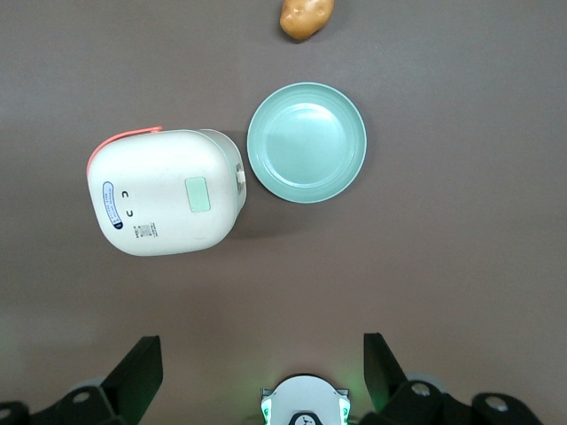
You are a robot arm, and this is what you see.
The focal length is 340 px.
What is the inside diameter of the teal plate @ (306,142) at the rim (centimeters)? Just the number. 18.7
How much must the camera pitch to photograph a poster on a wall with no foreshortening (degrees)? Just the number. 75
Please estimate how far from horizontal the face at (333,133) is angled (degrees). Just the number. 3
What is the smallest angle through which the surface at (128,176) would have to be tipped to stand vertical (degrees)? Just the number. 88
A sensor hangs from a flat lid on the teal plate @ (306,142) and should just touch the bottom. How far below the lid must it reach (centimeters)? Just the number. 1.6
